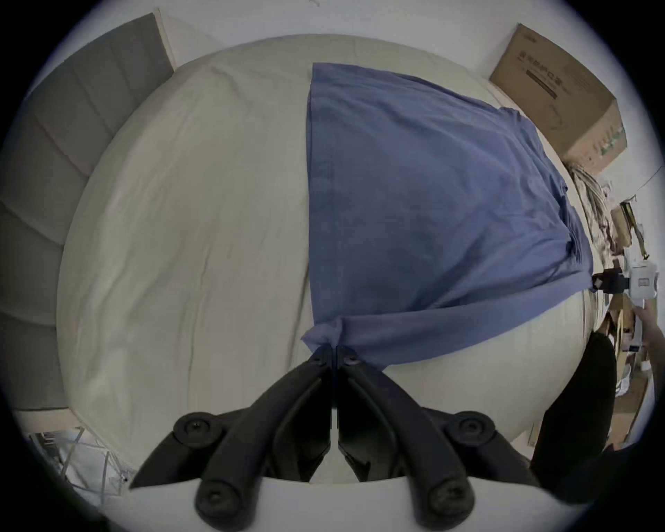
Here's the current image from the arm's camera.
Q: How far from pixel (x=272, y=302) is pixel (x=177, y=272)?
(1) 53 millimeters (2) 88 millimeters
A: 2
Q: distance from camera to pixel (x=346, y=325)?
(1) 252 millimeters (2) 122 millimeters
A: 2
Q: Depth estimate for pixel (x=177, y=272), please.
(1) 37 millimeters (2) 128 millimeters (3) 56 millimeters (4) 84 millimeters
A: 2
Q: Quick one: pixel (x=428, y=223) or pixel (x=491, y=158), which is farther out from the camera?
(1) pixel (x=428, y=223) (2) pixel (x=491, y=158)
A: 2
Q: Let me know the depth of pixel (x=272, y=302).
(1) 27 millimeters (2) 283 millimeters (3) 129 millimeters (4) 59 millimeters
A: 3
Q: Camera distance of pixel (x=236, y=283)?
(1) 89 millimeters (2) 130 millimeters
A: 2
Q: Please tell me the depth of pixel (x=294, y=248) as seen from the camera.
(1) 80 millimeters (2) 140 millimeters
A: 2
